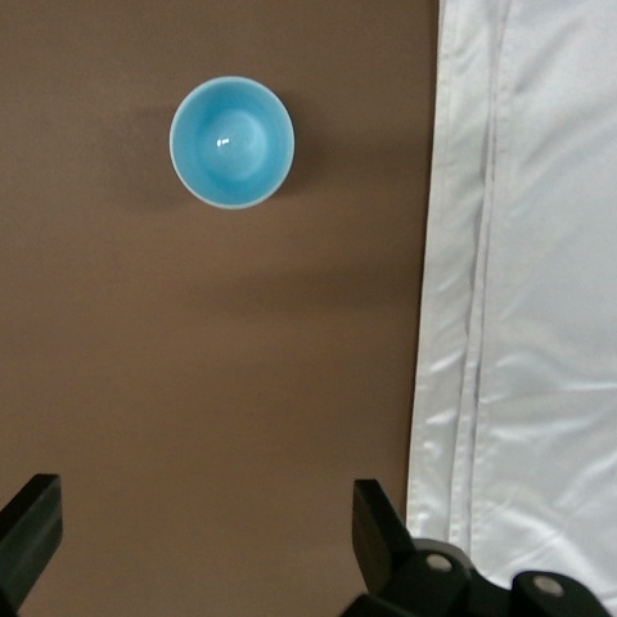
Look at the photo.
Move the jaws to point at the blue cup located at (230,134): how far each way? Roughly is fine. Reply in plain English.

Correction is 0 centimeters right and 18 centimeters up.

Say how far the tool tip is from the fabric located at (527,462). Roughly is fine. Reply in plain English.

About 42 centimeters from the fabric located at (527,462).

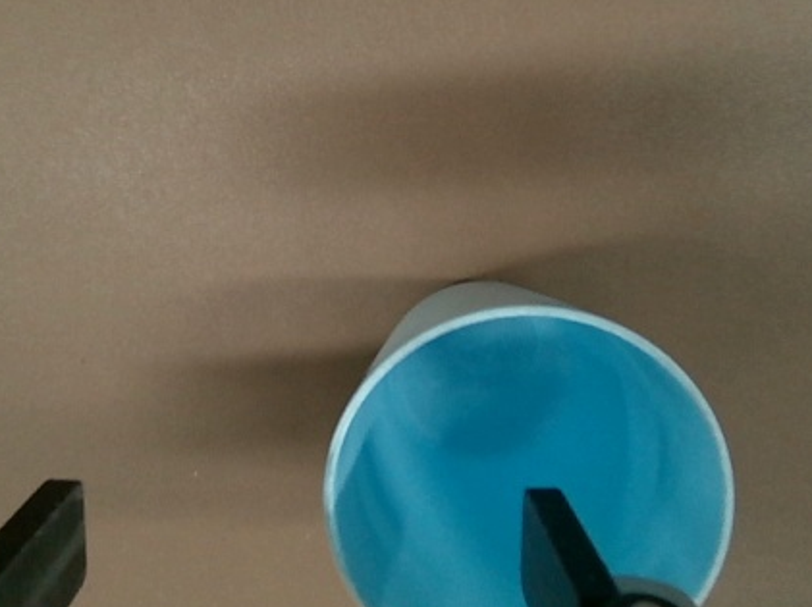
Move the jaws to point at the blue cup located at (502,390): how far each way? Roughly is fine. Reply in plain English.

Correction is 5 centimeters right and 1 centimeter up.

